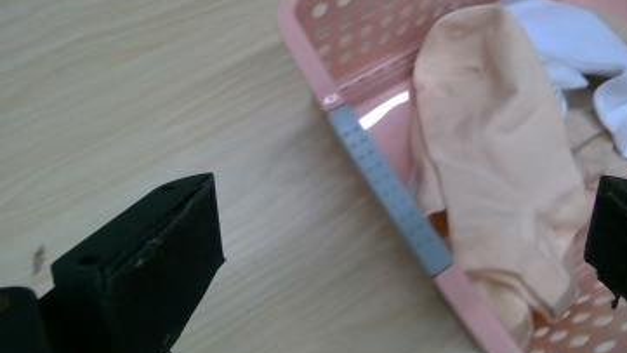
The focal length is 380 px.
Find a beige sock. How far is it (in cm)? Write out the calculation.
Position in the image: (488, 139)
Edge pixels: (445, 18), (540, 313)
Size in pixels = √((540 - 445)² + (313 - 18)²) = 310 px
Real size ≈ 17.9 cm
Depth = focal length · real size / size in pixels = 380 · 17.9 / 310 = 21.9 cm
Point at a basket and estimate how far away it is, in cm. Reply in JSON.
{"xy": [356, 18], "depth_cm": 21.7}
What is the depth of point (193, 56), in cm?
26.3
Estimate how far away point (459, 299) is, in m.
0.139
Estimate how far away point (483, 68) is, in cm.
23.6
